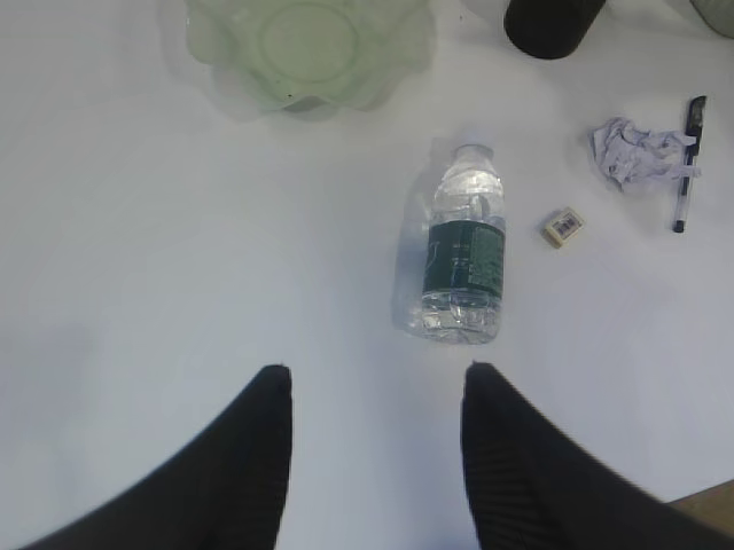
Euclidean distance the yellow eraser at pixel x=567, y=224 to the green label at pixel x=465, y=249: 0.120 meters.
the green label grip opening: 0.055 meters.
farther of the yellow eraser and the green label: The yellow eraser.
